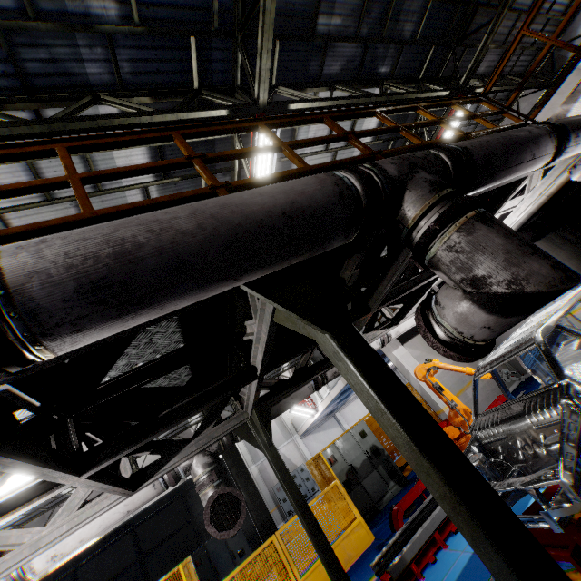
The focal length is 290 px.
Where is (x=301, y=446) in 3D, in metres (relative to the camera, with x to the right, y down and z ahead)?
(0.89, 12.26, 22.88)

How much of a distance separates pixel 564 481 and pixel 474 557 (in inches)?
104

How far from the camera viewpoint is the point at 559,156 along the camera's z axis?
3.42 meters

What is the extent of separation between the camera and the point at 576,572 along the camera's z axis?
9.06 ft

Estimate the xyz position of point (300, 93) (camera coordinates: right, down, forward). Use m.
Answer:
(0.23, -4.70, 6.94)

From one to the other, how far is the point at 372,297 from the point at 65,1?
6.37 metres

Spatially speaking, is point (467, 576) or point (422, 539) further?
point (422, 539)

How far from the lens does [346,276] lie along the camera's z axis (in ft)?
15.4

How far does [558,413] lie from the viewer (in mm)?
3264

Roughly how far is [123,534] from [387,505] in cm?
1012

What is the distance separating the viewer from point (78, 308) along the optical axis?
1.12 m

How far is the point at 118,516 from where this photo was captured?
4.23 metres

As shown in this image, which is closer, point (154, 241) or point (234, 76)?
point (154, 241)

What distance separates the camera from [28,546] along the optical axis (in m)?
3.75

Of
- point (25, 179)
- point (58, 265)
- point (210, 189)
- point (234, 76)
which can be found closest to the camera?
point (58, 265)

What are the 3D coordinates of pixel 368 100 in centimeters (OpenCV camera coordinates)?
(200, -490, 749)

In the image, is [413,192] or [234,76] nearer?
[413,192]

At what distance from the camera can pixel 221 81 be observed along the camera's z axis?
632cm

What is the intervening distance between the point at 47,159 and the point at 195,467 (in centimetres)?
624

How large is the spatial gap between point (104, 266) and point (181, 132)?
2.43 metres

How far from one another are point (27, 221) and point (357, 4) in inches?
348

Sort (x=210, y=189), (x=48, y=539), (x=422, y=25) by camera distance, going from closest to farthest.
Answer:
(x=210, y=189) → (x=48, y=539) → (x=422, y=25)

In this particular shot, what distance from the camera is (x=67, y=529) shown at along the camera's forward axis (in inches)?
154
